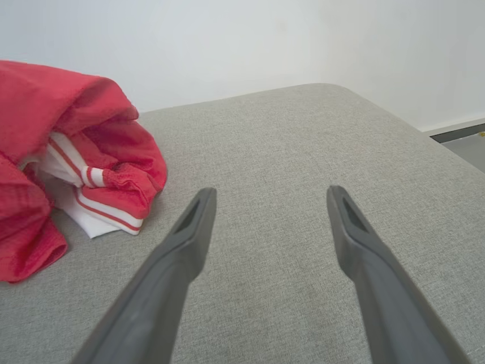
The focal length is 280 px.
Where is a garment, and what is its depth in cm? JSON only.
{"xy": [4, 160], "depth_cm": 18.2}
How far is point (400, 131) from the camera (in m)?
0.378
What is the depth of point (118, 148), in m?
0.257
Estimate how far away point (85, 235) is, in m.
0.235
